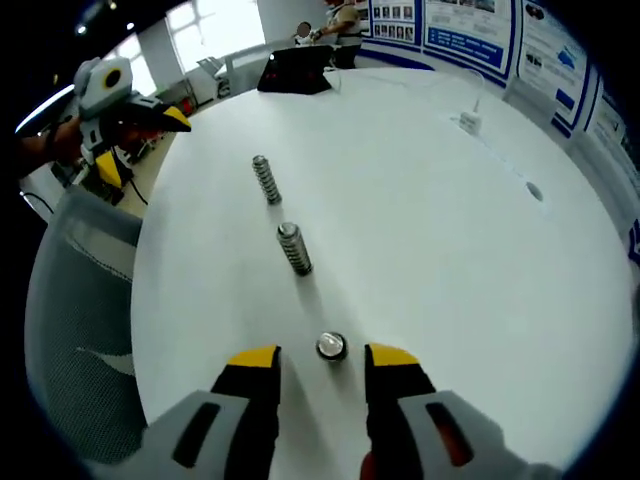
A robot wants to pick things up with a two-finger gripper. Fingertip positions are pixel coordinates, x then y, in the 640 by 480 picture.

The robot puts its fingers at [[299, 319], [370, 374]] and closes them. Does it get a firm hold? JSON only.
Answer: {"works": true}

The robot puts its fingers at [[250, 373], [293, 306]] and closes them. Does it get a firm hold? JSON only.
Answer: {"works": false, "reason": "misses"}

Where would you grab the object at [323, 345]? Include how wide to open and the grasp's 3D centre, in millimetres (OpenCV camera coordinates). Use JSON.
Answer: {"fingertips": [[305, 346], [360, 346]], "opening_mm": 39, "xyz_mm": [6, 69, 135]}

